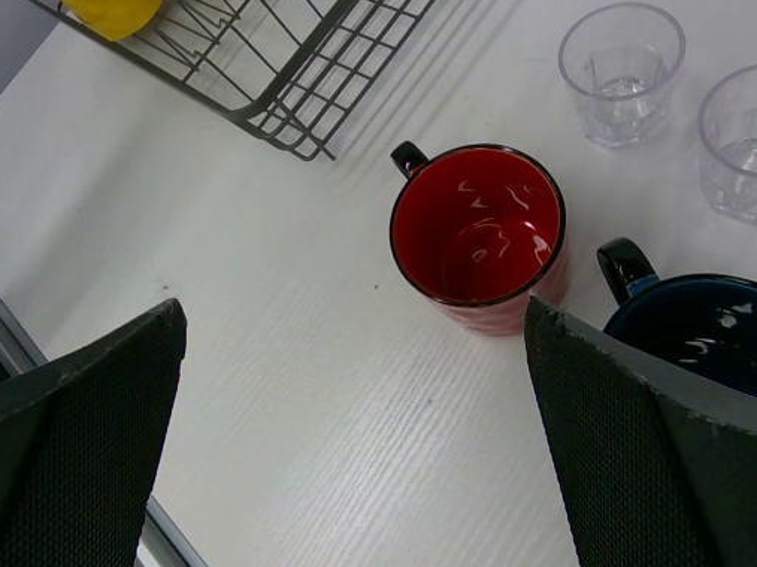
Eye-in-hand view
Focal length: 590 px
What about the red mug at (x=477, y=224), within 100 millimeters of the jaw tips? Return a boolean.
False

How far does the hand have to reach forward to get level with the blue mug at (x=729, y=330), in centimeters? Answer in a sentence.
The approach-axis offset between the TCP and the blue mug at (x=729, y=330) is 5.3 centimeters.

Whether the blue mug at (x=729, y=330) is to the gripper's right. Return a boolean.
True

